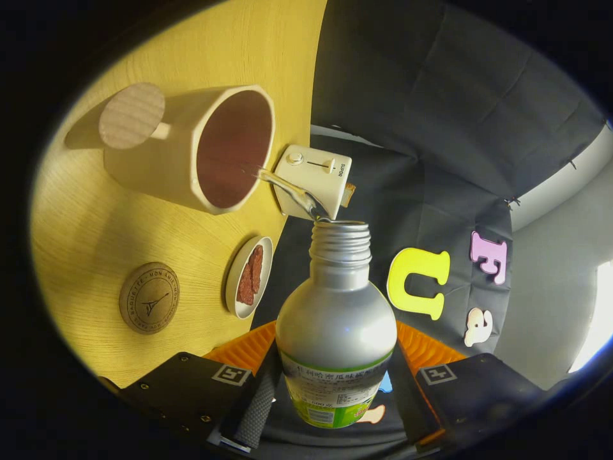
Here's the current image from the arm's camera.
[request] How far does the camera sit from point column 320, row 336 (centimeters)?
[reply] 8.0
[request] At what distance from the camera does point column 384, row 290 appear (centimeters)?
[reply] 65.1
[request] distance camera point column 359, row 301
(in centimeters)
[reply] 8.8
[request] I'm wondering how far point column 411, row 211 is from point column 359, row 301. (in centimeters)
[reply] 79.2
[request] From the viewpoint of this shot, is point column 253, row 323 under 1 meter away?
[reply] Yes
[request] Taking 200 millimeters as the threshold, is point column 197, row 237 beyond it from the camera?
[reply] Yes
